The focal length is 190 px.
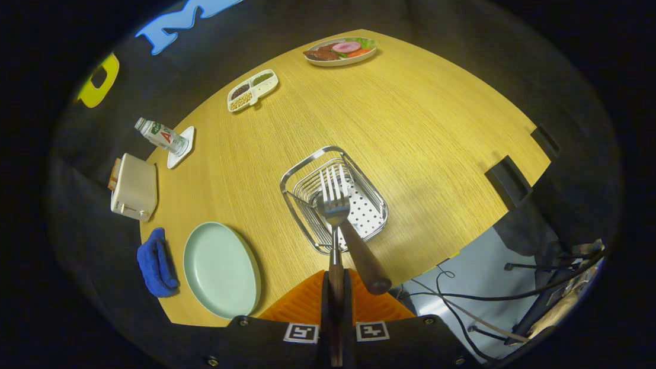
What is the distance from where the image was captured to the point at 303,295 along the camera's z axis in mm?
97

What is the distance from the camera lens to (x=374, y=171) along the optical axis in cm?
28.1

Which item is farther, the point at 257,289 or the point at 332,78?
the point at 332,78

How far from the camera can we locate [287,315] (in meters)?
0.074

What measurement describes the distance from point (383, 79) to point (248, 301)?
58.4cm

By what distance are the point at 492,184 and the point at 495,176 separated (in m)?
0.021

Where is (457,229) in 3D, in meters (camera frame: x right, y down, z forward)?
(0.179, 0.070, 0.214)

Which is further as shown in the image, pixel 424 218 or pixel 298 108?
pixel 298 108

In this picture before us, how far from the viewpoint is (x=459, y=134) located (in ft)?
0.852

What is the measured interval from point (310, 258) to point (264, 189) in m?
0.161

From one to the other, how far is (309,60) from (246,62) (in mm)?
299

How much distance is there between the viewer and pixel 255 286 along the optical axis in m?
0.235

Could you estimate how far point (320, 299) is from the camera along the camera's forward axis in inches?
3.67

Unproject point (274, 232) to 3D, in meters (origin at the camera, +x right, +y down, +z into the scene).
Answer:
(-0.088, 0.089, 0.294)

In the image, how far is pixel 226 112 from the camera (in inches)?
18.91

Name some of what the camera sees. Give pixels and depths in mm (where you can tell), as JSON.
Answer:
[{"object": "wooden table", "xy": [428, 124], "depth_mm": 285}, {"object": "wire holder", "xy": [363, 206]}]

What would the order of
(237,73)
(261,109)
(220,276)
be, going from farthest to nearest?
(237,73) → (261,109) → (220,276)

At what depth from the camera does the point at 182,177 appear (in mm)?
427
